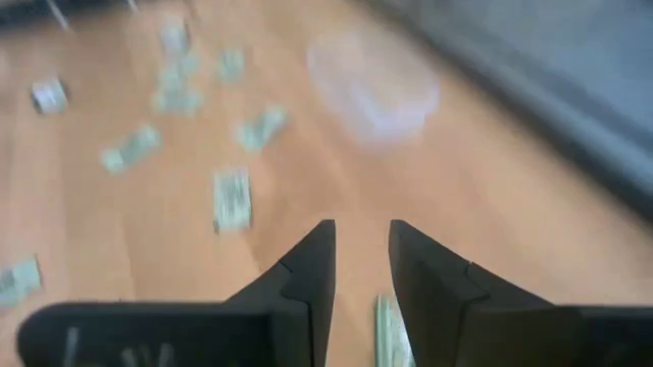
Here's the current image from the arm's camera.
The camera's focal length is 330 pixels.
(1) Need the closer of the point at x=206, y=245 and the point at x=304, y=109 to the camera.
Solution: The point at x=206, y=245.
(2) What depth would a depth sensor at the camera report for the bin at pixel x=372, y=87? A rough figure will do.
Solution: 35 centimetres.
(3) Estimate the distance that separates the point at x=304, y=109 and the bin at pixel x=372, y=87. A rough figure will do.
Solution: 8 centimetres.
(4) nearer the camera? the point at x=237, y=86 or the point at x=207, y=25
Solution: The point at x=237, y=86.
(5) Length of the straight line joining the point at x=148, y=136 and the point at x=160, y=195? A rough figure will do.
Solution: 8 centimetres.
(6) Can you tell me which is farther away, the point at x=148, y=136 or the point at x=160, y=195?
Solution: The point at x=148, y=136.
